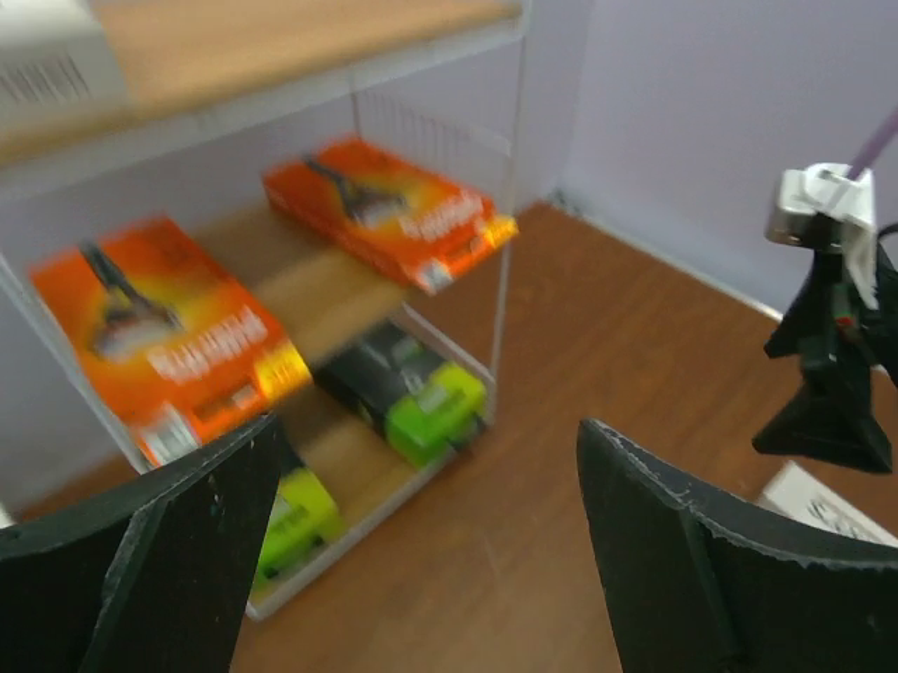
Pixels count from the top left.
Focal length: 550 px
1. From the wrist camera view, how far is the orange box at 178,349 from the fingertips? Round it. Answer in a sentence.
The fingertips are 23 centimeters from the orange box at 178,349.
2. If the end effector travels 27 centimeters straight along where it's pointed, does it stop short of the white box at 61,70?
No
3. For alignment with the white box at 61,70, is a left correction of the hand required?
Yes
